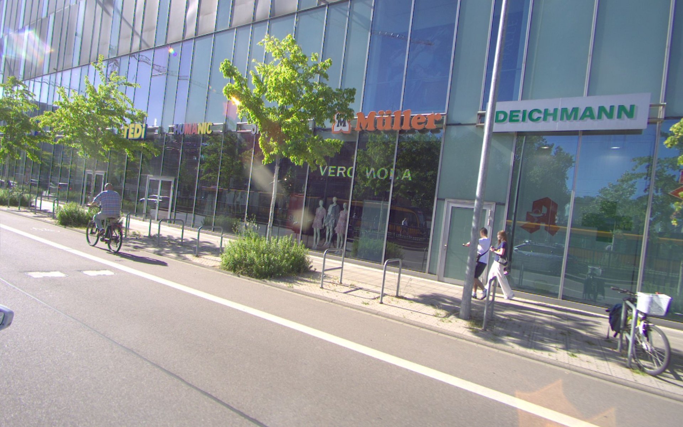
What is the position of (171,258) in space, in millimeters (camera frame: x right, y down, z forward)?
(-4789, 938, 9782)

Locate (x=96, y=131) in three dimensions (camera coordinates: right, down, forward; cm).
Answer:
(-1034, -369, 1472)

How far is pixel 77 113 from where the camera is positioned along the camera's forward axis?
43.6ft

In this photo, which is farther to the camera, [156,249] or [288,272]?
[156,249]

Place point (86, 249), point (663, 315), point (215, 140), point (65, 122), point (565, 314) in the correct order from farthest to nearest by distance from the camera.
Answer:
point (215, 140)
point (65, 122)
point (86, 249)
point (565, 314)
point (663, 315)

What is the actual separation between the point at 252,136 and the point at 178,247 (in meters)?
5.72

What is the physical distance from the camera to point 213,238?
48.9 feet

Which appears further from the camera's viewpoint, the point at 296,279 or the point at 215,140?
the point at 215,140

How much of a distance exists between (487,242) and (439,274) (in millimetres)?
2403

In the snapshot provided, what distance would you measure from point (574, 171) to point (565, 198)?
696mm

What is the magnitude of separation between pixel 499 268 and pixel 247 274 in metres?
6.37

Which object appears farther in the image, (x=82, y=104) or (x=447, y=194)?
(x=82, y=104)

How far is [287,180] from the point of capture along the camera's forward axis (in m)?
39.5

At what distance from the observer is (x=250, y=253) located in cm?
890

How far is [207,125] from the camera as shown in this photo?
1601 centimetres

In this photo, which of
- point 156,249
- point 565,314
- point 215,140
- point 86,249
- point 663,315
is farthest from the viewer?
point 215,140

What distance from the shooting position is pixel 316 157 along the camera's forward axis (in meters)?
8.39

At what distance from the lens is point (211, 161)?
20921 mm

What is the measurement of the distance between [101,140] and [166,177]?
12.6 ft

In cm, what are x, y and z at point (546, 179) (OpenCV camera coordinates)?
(539, -112, 929)

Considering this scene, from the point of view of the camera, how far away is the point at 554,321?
728 cm

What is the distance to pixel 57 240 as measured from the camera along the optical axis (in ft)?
33.3

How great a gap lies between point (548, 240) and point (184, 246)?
11.1 metres
